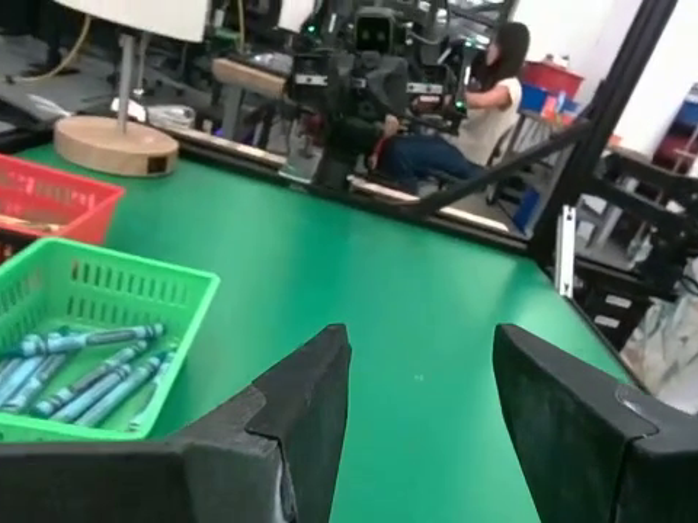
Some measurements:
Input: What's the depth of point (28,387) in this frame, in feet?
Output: 0.9 ft.
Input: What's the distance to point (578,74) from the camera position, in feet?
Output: 10.9 ft.
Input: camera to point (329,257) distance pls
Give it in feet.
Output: 1.8 ft.
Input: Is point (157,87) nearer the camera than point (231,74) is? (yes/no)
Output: No.
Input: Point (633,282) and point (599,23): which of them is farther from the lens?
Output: Point (599,23).
